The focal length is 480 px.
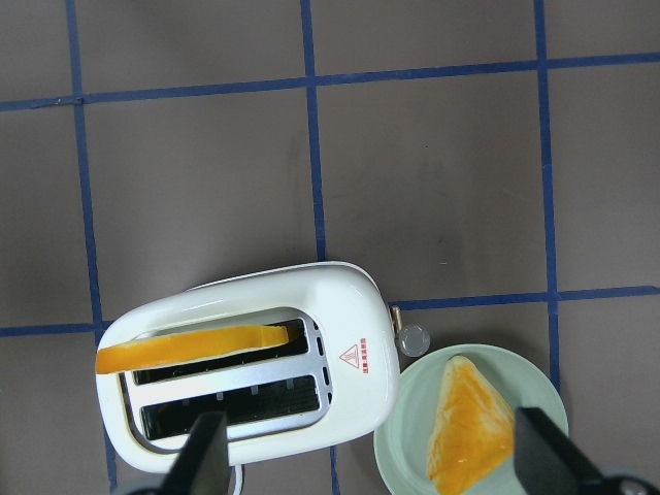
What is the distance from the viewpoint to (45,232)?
0.50 m

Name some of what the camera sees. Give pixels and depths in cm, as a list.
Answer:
- small silvery knob (415, 338): 35.8 cm
- toaster (356, 310): 34.3 cm
- green plate (407, 434): 51.3 cm

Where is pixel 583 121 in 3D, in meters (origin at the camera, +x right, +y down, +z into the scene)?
(0.256, -0.128, 0.492)

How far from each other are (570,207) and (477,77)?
16.7cm

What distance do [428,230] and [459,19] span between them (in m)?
0.22

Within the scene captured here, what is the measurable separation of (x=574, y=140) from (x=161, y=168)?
0.43 m

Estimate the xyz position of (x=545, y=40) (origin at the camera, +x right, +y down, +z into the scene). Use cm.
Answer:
(21.4, -20.9, 48.7)

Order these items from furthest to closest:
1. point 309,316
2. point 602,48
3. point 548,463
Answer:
point 602,48
point 309,316
point 548,463

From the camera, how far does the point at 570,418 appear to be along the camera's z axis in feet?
1.68

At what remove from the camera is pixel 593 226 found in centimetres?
49.9

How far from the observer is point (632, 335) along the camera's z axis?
507 mm

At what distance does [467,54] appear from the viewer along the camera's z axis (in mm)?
488

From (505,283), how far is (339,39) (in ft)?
1.01

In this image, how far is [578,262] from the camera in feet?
1.65

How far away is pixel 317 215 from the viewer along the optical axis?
1.645 feet

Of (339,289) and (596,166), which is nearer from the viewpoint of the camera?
(339,289)

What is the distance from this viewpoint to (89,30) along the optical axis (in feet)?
1.61

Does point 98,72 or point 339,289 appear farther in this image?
point 98,72
